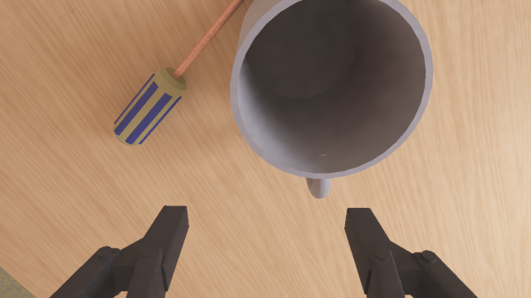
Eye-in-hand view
Operator: For the screwdriver, give the up-or-down offset from the gripper's boresight in the wrist image.
Robot: up by 2.5cm
Operator: How far ahead, along the approach direction, is the surface at <343, 17> from the gripper fingers?
Robot: 12.2cm
Operator: Please say if the screwdriver is on the left or right of the tool.
Robot: left
